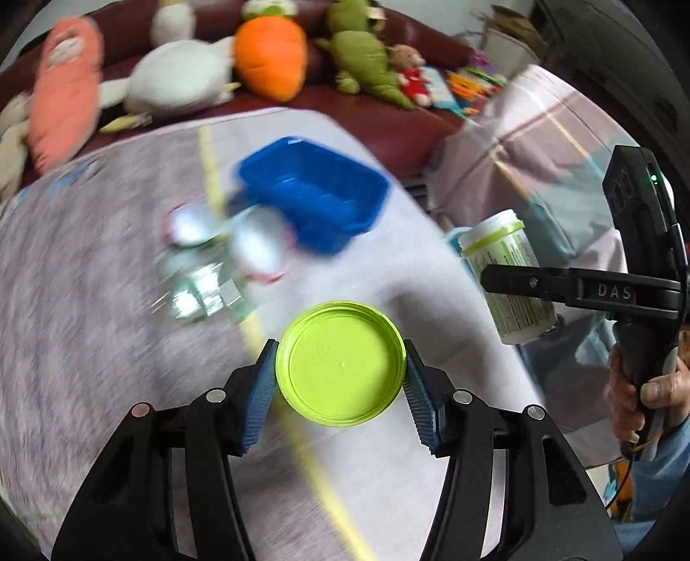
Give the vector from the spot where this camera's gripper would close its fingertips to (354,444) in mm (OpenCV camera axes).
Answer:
(13, 90, 43)

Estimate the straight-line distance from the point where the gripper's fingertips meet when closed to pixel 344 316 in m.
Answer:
0.027

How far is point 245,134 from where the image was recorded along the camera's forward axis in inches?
14.29

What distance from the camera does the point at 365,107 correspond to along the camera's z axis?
709mm

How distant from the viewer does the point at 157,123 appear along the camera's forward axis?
1.330 feet

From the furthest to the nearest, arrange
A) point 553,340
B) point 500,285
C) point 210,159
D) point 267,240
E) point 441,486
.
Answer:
point 553,340 → point 210,159 → point 267,240 → point 441,486 → point 500,285

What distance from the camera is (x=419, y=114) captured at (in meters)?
0.766

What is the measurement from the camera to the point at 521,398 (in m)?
0.225

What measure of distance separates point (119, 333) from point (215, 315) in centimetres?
9.6

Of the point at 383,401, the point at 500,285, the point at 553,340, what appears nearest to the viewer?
the point at 383,401

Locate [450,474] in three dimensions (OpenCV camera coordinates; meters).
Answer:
(0.028, 0.047, 0.047)

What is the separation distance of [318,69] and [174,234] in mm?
915

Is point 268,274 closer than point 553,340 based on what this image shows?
Yes

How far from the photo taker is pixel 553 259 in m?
0.396

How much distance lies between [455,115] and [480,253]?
1.290 m

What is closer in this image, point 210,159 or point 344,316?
point 344,316

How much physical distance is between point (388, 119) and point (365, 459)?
83.1 cm

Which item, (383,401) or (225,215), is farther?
(225,215)

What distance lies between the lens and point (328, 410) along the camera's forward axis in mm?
97

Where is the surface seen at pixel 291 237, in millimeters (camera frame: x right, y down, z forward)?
(-42, -39, 236)

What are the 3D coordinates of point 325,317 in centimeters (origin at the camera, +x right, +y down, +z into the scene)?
(-0.5, 1.6, 11.3)

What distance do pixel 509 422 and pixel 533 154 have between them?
23.12 inches

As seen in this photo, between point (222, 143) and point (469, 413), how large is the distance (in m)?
0.430

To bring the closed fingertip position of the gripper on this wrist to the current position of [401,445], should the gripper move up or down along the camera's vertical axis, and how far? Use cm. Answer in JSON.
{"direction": "down", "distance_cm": 9.7}

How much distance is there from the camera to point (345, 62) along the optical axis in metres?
0.672

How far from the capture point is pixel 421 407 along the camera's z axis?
81mm

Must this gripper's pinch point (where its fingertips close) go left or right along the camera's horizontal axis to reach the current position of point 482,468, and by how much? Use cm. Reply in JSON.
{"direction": "right", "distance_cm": 3.4}
